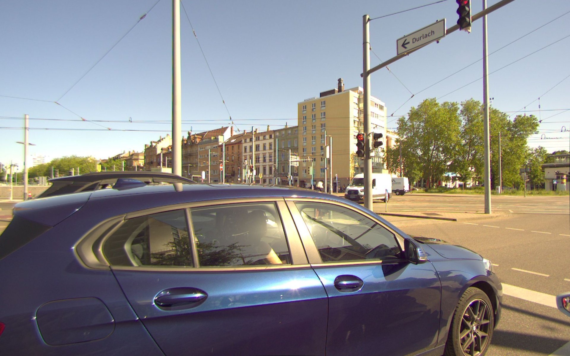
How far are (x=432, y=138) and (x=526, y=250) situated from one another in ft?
211

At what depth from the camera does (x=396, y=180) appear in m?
45.4

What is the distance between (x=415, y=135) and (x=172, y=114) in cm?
6539

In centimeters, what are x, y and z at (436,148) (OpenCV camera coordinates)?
(3365, -689, 6579)

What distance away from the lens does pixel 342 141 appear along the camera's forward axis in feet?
226

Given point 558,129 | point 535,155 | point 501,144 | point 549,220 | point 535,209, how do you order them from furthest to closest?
1. point 535,155
2. point 501,144
3. point 558,129
4. point 535,209
5. point 549,220

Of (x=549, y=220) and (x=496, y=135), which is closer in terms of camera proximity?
(x=549, y=220)

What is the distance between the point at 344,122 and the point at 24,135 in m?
57.1

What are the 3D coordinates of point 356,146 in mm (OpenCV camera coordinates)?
(2446, -1151, 10262)

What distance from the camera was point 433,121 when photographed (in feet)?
191

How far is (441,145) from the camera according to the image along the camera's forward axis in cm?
6858

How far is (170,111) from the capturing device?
8523 millimetres

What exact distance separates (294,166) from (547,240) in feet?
237

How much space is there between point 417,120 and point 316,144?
23.7 meters

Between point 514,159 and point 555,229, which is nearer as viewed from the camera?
point 555,229

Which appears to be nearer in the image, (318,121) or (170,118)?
(170,118)

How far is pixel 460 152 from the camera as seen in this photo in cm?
6067

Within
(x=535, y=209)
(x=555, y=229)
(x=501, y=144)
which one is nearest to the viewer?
(x=555, y=229)

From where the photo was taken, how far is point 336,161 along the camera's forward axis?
69.9 m

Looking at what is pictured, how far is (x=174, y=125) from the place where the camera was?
8.47 m

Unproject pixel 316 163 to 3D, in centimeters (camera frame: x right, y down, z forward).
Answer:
(729, -401, 7391)

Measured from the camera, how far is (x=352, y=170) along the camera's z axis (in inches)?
2718

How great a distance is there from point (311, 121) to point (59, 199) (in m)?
75.4
